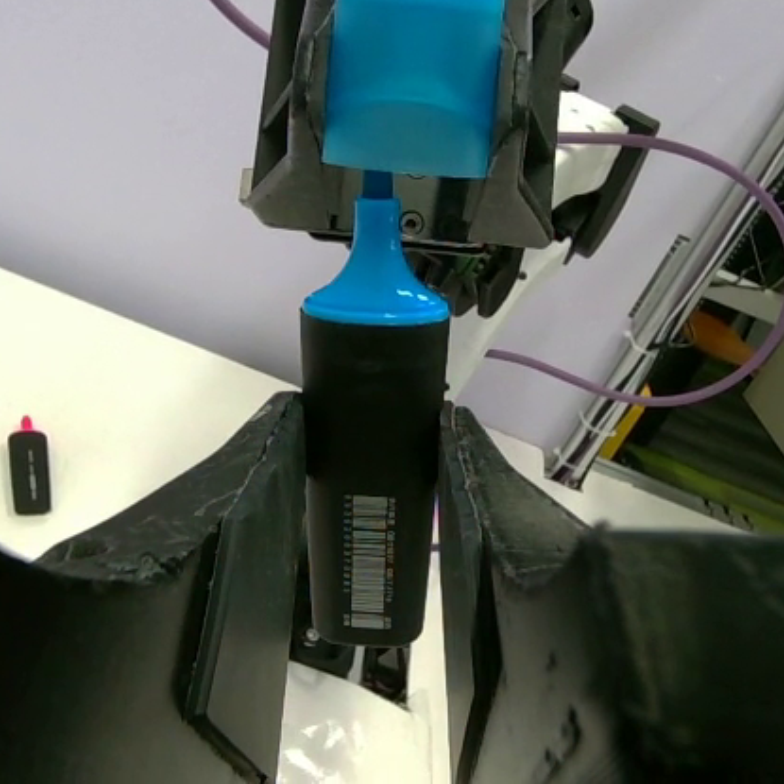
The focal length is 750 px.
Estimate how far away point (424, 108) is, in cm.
11.6
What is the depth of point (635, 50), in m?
0.667
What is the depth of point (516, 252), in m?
0.346
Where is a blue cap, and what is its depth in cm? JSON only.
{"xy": [416, 36], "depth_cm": 11.4}
